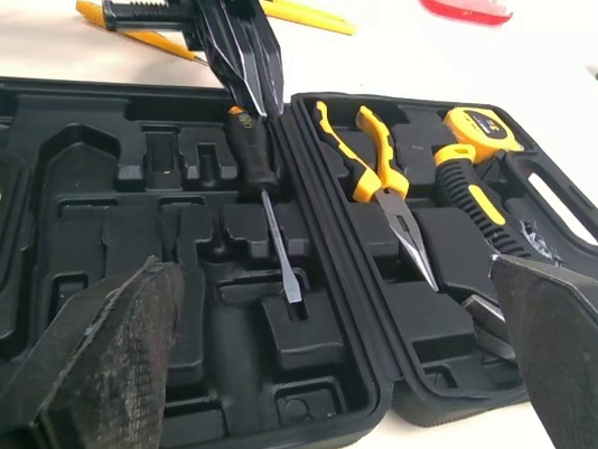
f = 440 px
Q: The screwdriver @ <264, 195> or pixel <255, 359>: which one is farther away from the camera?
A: the screwdriver @ <264, 195>
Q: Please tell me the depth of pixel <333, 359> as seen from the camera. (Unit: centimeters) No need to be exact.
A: approximately 19 cm
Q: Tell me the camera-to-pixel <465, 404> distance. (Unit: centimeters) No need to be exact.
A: approximately 17 cm
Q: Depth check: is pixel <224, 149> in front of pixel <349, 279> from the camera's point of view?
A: no
